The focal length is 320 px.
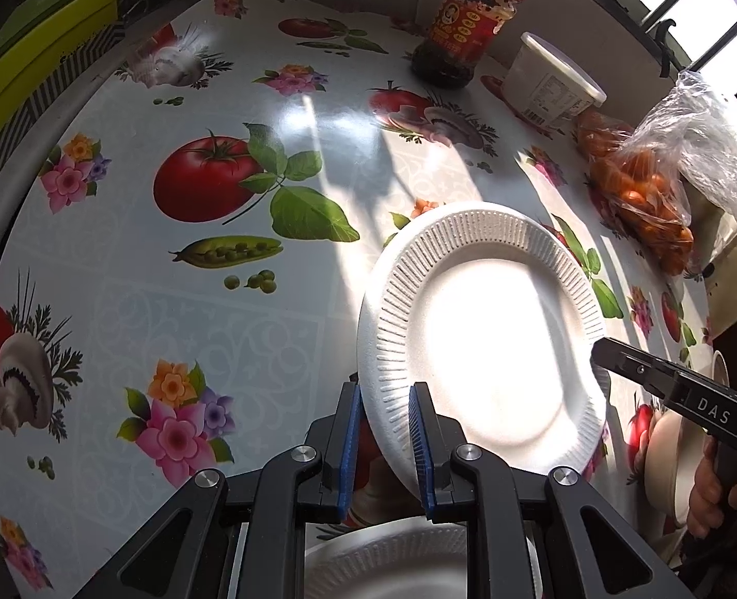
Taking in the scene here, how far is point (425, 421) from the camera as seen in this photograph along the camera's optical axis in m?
0.093

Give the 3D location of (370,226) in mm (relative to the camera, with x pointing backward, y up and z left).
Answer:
(-175, 41, -1)

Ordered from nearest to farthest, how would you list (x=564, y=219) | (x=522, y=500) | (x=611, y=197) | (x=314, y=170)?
(x=522, y=500) → (x=314, y=170) → (x=564, y=219) → (x=611, y=197)

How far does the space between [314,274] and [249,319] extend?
0.039 metres

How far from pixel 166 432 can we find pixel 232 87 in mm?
239

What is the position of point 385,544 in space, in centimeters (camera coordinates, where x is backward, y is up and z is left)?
(-10.2, -10.0, -0.6)

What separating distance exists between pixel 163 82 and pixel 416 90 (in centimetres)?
22.3

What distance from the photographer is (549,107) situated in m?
0.259

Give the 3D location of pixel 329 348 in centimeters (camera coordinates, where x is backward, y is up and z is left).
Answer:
(-14.6, -2.3, 1.8)

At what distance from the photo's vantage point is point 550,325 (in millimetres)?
171

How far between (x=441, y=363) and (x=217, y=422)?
107 mm

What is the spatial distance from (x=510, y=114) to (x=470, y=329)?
0.275 meters

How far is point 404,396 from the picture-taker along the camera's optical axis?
12.5cm

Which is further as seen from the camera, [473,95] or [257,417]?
[473,95]

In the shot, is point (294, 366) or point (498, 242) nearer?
point (294, 366)

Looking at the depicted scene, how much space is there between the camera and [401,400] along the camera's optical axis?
0.123 m

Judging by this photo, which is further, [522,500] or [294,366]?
[294,366]

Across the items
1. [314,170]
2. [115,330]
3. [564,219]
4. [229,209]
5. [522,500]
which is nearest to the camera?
[522,500]

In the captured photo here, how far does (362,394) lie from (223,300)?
0.079m

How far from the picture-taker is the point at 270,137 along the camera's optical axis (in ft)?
0.594

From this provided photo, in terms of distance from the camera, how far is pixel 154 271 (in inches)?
5.29

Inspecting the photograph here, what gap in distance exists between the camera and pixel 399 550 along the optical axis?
104mm

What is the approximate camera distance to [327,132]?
0.194 meters
